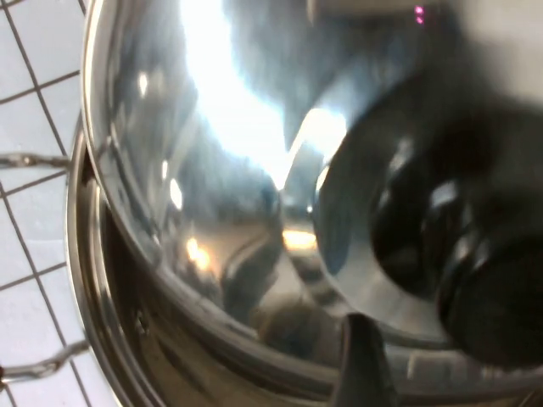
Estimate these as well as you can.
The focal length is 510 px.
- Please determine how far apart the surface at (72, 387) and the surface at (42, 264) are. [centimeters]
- Around 7.6 centimeters, point to point.
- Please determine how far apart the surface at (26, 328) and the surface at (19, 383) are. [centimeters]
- Around 3.3 centimeters, point to point.
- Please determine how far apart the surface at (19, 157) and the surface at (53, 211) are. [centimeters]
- Around 3.7 centimeters, point to point.
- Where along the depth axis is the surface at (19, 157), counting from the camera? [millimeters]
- It's 306 millimeters away.
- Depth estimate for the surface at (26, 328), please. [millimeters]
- Estimated at 309 millimeters.
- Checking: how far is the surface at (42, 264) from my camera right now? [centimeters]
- Roughly 30.9 centimeters from the viewpoint.
